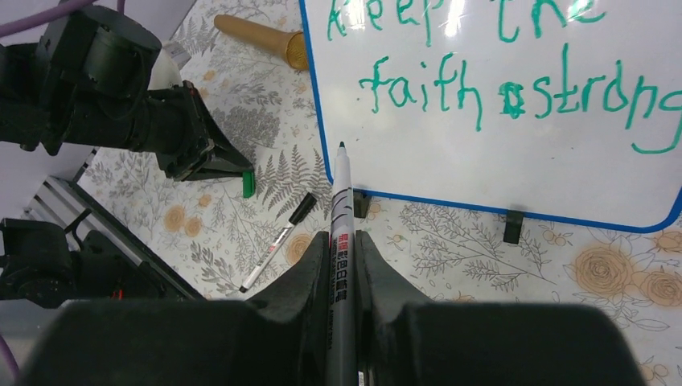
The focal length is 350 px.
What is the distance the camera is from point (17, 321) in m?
0.543

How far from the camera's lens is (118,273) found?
0.474m

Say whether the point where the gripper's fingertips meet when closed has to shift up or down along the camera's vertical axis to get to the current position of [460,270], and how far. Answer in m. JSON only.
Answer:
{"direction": "down", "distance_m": 0.052}

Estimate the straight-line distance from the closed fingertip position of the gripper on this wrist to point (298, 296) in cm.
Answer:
7.0

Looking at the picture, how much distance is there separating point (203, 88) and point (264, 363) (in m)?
0.591

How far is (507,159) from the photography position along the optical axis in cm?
29.0

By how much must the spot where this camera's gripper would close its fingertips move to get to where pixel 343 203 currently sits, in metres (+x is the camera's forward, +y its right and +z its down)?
(0.007, 0.001, -0.016)

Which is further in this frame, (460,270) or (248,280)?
(248,280)

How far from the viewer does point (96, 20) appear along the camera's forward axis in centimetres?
25.9

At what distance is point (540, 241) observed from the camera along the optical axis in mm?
315

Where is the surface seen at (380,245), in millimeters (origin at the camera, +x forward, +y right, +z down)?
(370, 39, 52)

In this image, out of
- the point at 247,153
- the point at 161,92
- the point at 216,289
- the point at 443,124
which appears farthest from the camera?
the point at 247,153

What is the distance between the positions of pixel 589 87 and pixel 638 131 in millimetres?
47

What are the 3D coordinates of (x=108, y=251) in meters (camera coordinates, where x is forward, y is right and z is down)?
(0.513, -0.350, 0.081)

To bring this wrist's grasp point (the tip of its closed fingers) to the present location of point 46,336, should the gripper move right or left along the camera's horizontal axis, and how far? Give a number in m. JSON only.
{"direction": "left", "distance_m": 0.026}

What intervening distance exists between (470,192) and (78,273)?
1.542ft

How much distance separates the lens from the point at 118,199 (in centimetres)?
55.3

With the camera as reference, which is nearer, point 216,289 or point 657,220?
point 657,220

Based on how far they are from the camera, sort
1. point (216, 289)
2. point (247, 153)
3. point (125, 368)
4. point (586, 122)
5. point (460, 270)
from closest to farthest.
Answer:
1. point (125, 368)
2. point (586, 122)
3. point (460, 270)
4. point (216, 289)
5. point (247, 153)

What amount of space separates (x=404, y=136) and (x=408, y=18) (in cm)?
9.7

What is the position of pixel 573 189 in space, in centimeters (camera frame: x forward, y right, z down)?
(27.9, 18.6, -0.6)

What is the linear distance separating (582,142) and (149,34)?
0.364m

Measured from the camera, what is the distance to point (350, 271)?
0.388ft

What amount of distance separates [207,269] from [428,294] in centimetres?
27.9

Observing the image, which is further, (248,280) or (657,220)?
(248,280)

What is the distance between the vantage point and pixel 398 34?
0.902 feet

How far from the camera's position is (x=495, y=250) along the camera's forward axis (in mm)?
327
